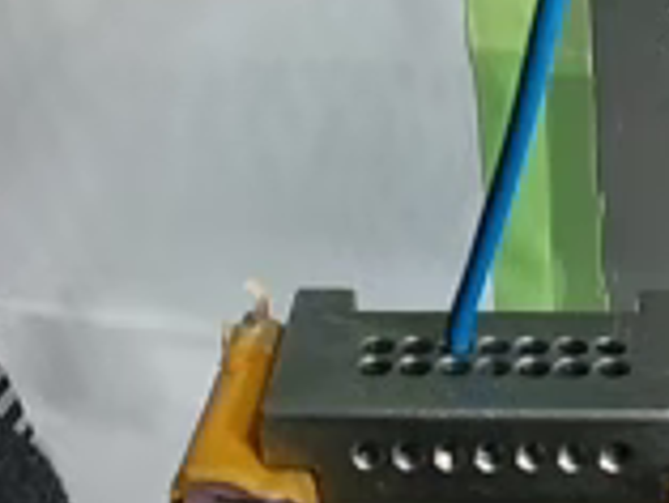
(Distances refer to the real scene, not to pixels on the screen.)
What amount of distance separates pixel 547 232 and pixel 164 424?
0.252m

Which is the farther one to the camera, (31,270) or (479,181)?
(31,270)

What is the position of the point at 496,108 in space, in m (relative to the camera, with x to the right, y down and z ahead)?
(0.054, -0.048, 0.424)

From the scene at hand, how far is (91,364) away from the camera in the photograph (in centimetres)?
62.4

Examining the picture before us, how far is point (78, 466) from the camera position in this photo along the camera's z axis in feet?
2.253

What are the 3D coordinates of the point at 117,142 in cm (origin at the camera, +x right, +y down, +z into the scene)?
(-8.4, -4.3, 51.3)

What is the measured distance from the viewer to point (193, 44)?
46.0 cm

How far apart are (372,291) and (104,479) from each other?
239mm

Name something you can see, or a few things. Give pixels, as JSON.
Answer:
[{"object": "connector", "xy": [492, 394]}]

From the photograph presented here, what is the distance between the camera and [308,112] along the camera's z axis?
46.2 centimetres

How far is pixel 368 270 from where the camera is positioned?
498mm

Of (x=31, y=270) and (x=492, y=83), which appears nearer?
(x=492, y=83)

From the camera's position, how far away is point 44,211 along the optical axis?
1.834 ft

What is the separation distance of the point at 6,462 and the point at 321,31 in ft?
1.102

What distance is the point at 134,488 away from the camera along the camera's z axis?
66.4 centimetres

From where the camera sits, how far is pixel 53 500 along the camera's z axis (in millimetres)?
686

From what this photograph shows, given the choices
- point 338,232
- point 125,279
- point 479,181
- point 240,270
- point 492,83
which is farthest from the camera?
point 125,279

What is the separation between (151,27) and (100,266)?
143mm
